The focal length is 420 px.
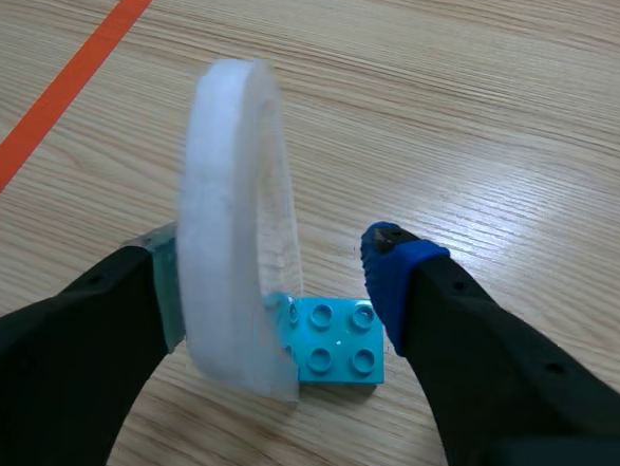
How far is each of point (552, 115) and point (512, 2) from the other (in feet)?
0.302

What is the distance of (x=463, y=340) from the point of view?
0.300 ft

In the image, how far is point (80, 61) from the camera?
0.253m

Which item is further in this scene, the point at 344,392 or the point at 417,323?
the point at 344,392

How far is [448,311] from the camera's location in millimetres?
97

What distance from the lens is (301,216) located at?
0.205m

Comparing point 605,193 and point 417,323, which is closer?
point 417,323

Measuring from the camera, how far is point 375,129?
223 mm

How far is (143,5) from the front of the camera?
271 millimetres

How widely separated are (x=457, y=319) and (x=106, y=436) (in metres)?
0.086

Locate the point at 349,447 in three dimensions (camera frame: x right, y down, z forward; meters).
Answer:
(0.016, 0.085, 0.164)

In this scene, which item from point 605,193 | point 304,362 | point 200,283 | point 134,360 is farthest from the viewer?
point 605,193

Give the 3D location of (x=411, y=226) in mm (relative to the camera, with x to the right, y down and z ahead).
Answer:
(50, -3, 200)

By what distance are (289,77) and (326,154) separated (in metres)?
0.058

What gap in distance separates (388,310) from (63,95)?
22.8 cm

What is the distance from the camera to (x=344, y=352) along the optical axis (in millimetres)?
162

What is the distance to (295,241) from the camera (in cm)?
19.8

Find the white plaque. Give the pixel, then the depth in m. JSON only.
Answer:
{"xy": [231, 218], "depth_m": 0.078}
